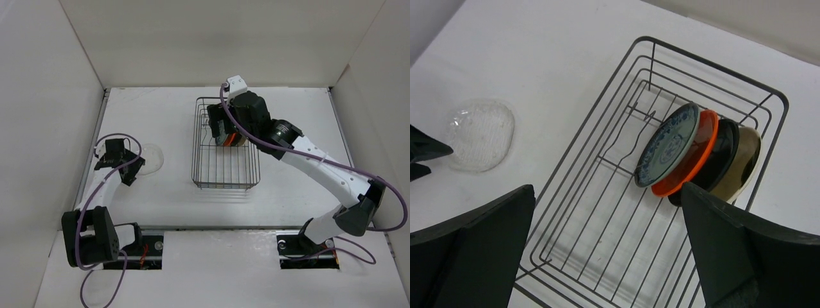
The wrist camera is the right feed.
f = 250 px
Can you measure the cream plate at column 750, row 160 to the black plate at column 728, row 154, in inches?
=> 1.0 inches
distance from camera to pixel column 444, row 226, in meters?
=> 0.088 meters
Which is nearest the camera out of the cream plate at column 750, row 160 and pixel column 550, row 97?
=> The cream plate at column 750, row 160
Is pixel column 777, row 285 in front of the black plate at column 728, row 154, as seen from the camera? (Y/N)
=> Y
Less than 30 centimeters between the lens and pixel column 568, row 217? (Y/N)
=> N
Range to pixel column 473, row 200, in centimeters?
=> 45.0 centimeters
